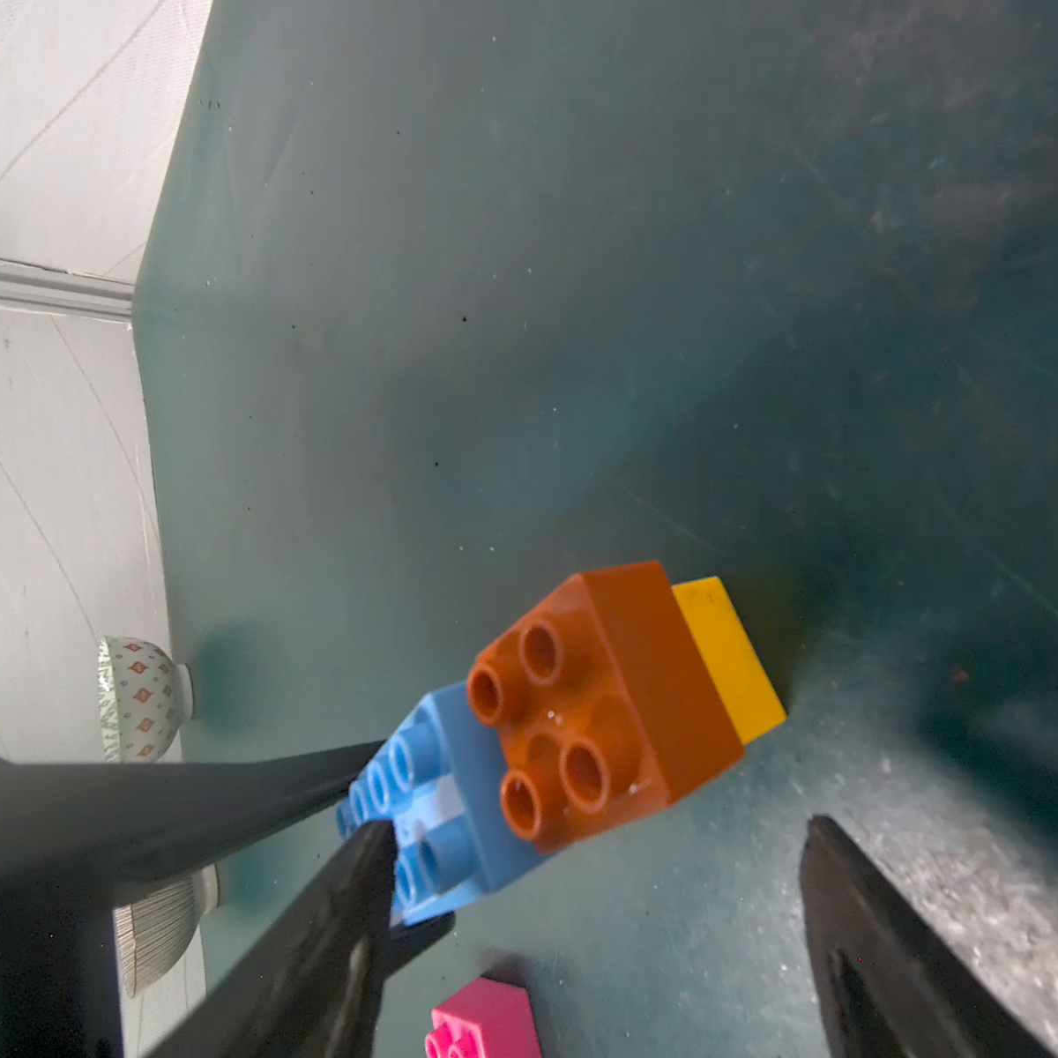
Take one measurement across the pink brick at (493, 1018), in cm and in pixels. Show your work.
Actual size ≈ 3.3 cm
Edge pixels: (432, 1018), (532, 1018)
Size in pixels = 532 − 432 = 100 px
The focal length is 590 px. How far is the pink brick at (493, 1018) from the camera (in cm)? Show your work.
Depth = focal length × actual size / size in pixels = 590 × 3.3 / 100 = 19.5 cm
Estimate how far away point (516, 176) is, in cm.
18.5
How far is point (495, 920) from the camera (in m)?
0.202
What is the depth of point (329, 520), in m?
0.293
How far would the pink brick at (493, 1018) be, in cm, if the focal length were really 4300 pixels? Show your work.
Depth = focal length × actual size / size in pixels = 4300 × 3.3 / 100 = 141.9 cm
